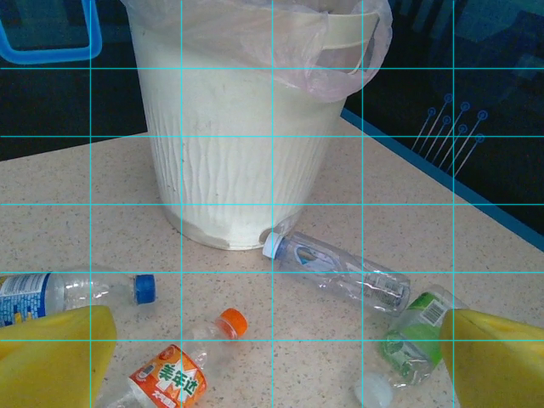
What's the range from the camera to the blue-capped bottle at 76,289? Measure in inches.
12.6 inches.
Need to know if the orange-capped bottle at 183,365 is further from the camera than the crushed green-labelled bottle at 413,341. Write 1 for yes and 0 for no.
0
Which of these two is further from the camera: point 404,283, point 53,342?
Point 404,283.
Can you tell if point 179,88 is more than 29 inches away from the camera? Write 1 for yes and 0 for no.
0
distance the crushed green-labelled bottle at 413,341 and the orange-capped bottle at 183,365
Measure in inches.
8.6 inches.
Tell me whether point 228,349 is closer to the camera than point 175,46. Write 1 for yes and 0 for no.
0
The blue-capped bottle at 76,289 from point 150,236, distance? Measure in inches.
5.3 inches.
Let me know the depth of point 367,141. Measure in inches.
28.9 inches.
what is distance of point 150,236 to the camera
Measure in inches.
17.5 inches.
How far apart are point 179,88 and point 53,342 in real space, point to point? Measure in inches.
10.4 inches.
